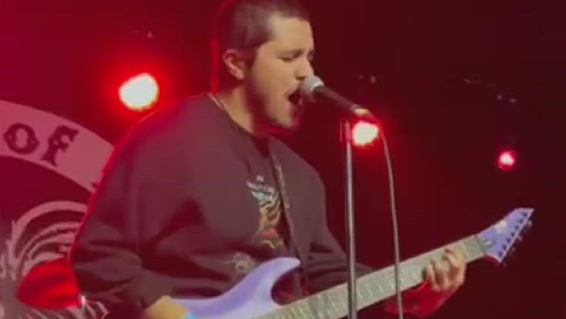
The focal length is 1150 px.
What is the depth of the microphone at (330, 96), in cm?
238.9
